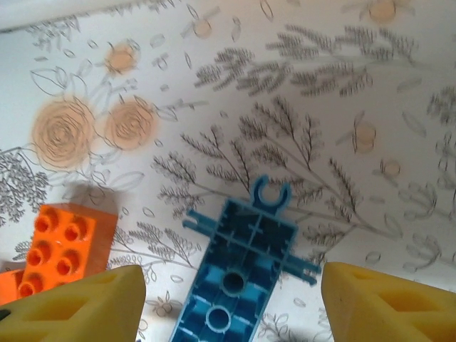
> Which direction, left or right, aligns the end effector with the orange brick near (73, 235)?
left
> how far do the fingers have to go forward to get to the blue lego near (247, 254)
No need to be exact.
0.02 meters
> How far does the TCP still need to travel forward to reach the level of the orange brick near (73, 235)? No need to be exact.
0.04 meters
